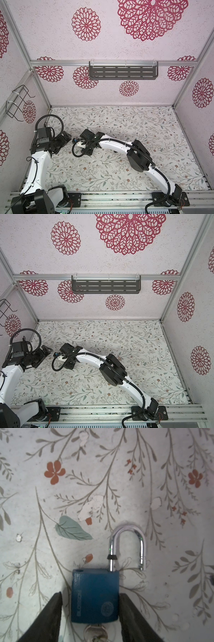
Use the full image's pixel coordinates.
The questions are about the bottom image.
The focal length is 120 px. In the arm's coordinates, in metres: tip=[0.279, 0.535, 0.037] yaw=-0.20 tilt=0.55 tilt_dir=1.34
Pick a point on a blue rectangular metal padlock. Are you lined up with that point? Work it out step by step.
Blue rectangular metal padlock: pixel (95, 606)
Spot straight below the gripper: (89, 600)
Offset right in the picture: about 0.005 m
Offset up in the picture: about -0.002 m
Picture right, in the arm's axes = (cos(yaw), sin(yaw)) = (cos(-0.20), sin(-0.20)) = (0.980, -0.199)
Picture up, in the arm's axes = (-sin(yaw), cos(yaw)) = (0.199, 0.980)
Move = offset right * picture right + offset up * picture up = 0.005 * (0.980, -0.199) + (-0.002) * (0.199, 0.980) = (0.005, -0.003) m
Goal = tip + move = (0.279, 0.535) + (0.005, -0.003) = (0.284, 0.532) m
Length of the move = sqrt(0.005^2 + (-0.003)^2) = 0.006 m
Lined up (within 0.02 m)? 0.006 < 0.02, so yes
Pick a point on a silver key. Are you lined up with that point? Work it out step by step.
Silver key: pixel (94, 632)
Spot straight below the gripper: (89, 600)
Offset right in the picture: about 0.005 m
Offset up in the picture: about -0.025 m
Picture right, in the arm's axes = (cos(yaw), sin(yaw)) = (cos(-0.20), sin(-0.20)) = (0.980, -0.199)
Picture up, in the arm's axes = (-sin(yaw), cos(yaw)) = (0.199, 0.980)
Move = offset right * picture right + offset up * picture up = 0.005 * (0.980, -0.199) + (-0.025) * (0.199, 0.980) = (0.000, -0.025) m
Goal = tip + move = (0.279, 0.535) + (0.000, -0.025) = (0.279, 0.510) m
Length of the move = sqrt(0.000^2 + (-0.025)^2) = 0.025 m
Lined up (within 0.02 m)? 0.025 >= 0.02, so no
